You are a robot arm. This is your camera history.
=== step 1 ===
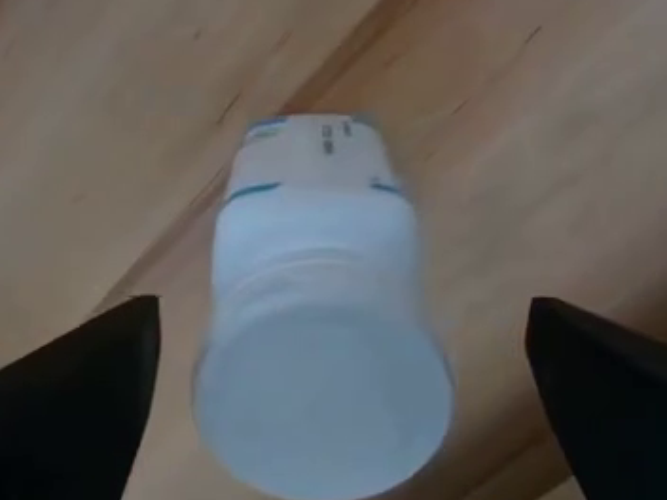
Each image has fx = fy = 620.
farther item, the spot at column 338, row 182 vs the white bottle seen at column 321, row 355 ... the spot at column 338, row 182
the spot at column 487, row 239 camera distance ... 175 mm
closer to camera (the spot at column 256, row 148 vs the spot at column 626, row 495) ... the spot at column 626, row 495
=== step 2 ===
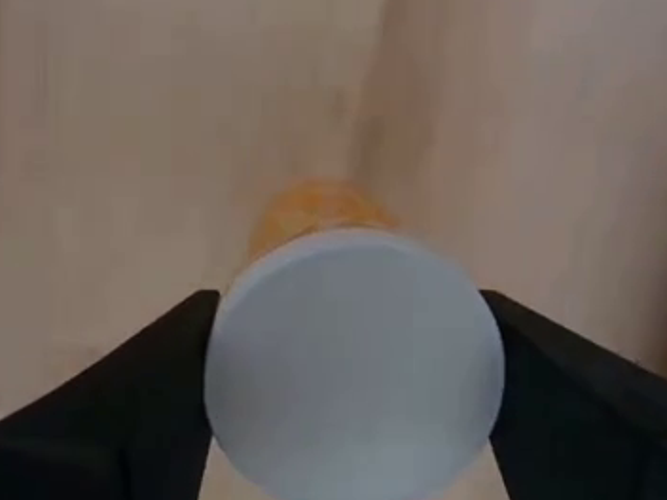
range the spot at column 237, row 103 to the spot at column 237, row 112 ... 3 mm
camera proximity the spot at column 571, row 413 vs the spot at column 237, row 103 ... the spot at column 571, row 413
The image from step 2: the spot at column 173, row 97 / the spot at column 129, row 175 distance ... 27 mm
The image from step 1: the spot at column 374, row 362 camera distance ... 89 mm
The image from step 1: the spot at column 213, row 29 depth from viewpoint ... 144 mm
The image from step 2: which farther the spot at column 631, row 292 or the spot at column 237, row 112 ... the spot at column 631, row 292
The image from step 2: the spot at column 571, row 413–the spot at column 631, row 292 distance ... 163 mm
